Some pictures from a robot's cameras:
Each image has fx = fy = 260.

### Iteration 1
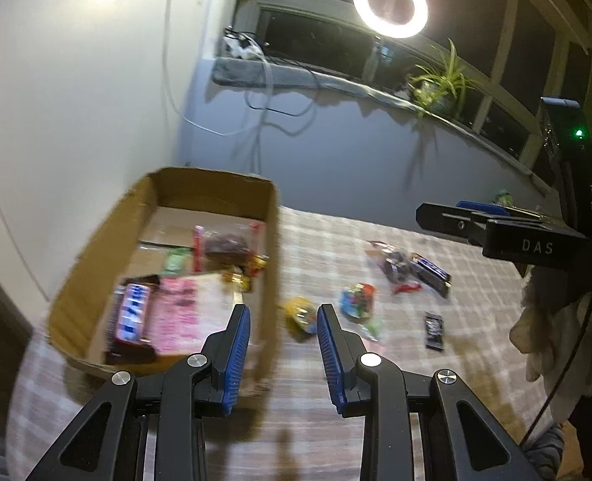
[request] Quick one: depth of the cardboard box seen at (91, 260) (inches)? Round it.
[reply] That's 7in.
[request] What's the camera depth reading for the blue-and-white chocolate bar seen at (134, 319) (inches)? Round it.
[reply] It's 6in away.

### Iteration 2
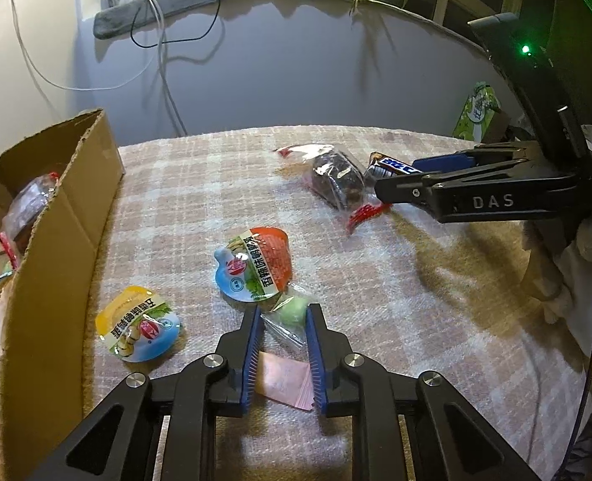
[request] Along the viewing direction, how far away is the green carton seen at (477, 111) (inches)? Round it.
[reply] Close to 25in.
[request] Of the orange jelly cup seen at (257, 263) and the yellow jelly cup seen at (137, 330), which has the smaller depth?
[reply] The yellow jelly cup, I think.
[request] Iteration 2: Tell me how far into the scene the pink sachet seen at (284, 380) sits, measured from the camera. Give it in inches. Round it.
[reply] Somewhere near 4in.

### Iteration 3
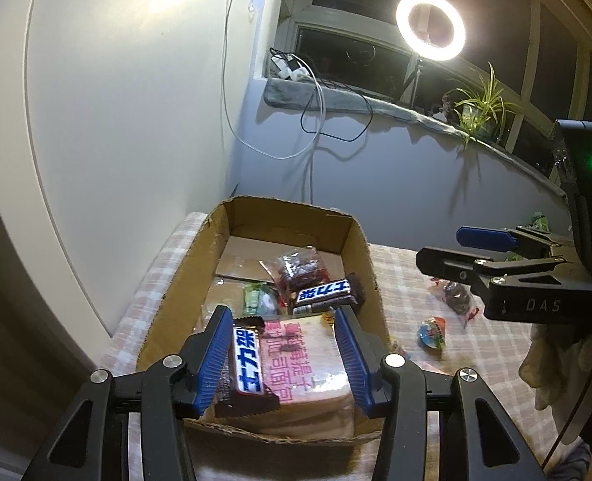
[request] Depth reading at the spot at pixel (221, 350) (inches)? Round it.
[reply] It's roughly 4in from the lens.
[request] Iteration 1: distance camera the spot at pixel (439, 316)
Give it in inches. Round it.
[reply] That's 11in.
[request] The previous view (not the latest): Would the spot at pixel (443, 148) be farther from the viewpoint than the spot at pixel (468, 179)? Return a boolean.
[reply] true
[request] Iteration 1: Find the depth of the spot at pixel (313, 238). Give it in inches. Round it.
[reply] Looks like 14in.
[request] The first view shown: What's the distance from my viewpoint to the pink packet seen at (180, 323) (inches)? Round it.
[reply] It's 7in away.
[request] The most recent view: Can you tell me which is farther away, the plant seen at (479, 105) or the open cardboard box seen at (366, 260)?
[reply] The plant sits farther back.
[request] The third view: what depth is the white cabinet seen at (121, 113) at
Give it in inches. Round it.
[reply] I'd estimate 7in.
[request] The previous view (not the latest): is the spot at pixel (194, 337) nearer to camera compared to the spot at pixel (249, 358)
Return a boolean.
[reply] false
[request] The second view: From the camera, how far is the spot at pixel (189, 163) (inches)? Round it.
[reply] Maybe 8in.
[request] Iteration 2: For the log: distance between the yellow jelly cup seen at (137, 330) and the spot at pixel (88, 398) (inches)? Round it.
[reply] ~2in
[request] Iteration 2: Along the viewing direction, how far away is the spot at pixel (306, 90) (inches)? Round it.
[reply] It's about 23in away.
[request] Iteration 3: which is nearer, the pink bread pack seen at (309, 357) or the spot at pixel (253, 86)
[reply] the pink bread pack seen at (309, 357)
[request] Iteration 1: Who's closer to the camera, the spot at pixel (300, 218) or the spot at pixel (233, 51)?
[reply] It looks like the spot at pixel (300, 218) is nearer.
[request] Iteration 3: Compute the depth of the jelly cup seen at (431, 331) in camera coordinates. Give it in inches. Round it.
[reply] Estimated at 10in.
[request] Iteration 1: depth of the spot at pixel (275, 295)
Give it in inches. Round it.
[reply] It's about 8in away.
